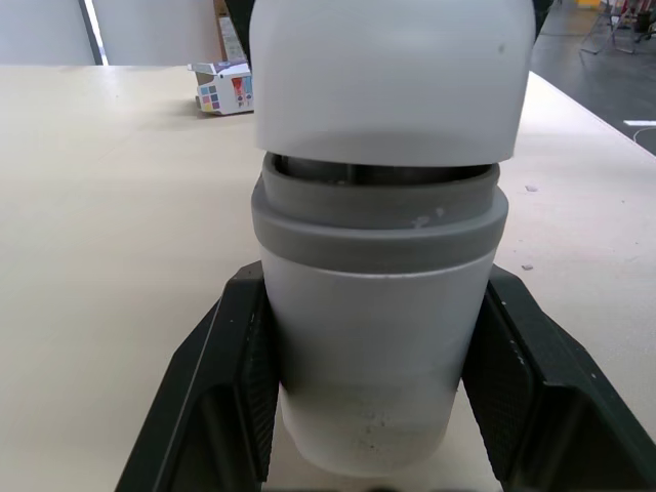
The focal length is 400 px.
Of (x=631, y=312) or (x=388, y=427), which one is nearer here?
(x=388, y=427)

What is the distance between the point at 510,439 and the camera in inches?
2.54

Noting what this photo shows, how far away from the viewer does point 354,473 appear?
8.2 cm

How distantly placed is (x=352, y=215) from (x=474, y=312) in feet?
0.097

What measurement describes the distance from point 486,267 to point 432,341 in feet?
0.050

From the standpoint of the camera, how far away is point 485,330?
0.239 feet

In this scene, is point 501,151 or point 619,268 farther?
point 619,268

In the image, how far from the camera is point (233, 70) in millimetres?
365

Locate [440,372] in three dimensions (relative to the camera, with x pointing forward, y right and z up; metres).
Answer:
(0.072, 0.020, -0.022)

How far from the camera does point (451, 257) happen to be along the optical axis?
0.197ft

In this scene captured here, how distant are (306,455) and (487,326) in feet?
0.150

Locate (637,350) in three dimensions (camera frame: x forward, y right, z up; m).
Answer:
(0.128, 0.100, -0.033)

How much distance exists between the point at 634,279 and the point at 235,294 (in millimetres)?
165

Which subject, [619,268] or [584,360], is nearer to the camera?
[584,360]

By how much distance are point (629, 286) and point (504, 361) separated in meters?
0.127

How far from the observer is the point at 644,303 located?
0.146 metres

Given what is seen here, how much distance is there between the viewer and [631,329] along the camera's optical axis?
136 mm

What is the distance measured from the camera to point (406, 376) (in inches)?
2.74

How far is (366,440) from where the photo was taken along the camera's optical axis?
78 mm

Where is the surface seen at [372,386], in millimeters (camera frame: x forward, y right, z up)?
(71, 7, -24)
